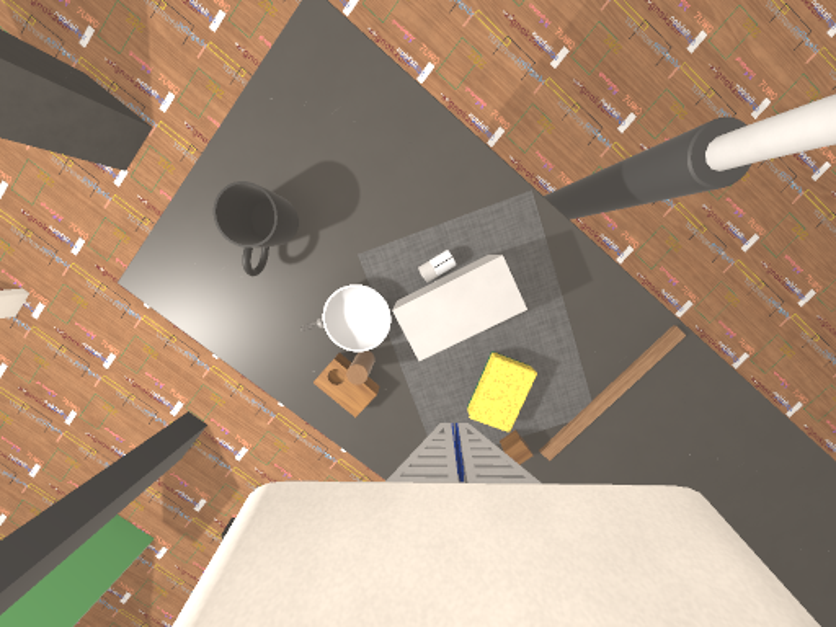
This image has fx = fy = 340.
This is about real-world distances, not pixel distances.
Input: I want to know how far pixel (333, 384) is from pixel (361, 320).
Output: 4.1 in
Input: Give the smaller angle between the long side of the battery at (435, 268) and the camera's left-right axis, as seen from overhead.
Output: 31°
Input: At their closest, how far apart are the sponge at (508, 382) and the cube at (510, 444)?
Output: 0.9 in
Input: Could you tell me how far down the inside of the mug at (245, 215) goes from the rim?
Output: 3.2 in
